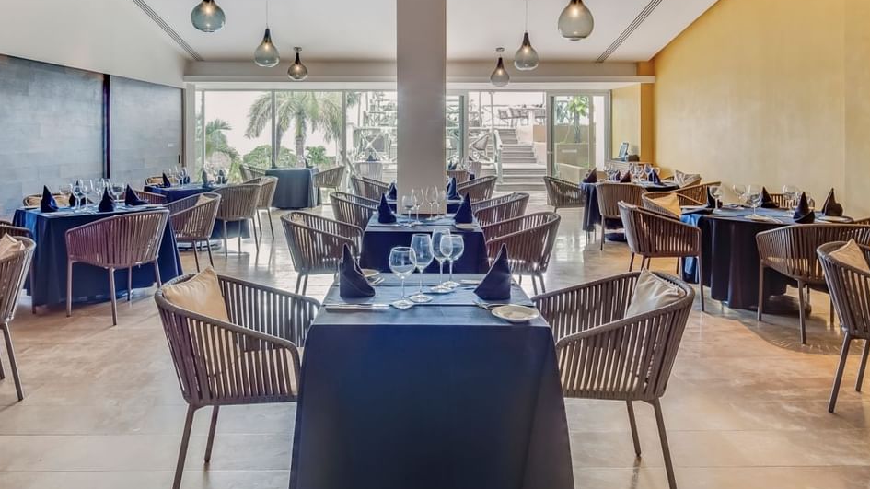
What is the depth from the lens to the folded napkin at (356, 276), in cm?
238.9
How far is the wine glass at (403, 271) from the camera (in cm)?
248.0
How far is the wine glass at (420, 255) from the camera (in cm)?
256.8
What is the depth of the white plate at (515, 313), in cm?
216.2
